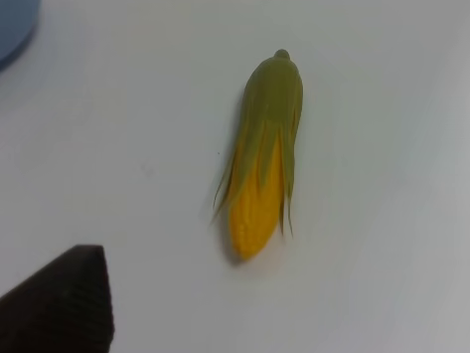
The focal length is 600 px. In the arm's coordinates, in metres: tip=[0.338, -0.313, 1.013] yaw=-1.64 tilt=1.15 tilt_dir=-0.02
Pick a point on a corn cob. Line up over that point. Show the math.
Corn cob: pixel (264, 156)
Spot straight below the gripper: below the image
Error right in the image ≈ -0.057 m
Error up in the image ≈ 0.234 m
Image right, in the arm's axes = (cos(yaw), sin(yaw)) = (cos(-1.64), sin(-1.64)) = (-0.069, -0.998)
Image up, in the arm's axes = (-sin(yaw), cos(yaw)) = (0.998, -0.069)
Move = error right * image right + error up * image up = -0.057 * (-0.069, -0.998) + 0.234 * (0.998, -0.069) = (0.237, 0.041) m
New position = tip + move = (0.338, -0.313) + (0.237, 0.041) = (0.575, -0.272) m
Length of the move = sqrt(0.237^2 + 0.041^2) = 0.241 m
Lined up to begin with (within 0.02 m)? 0.241 >= 0.02, so no
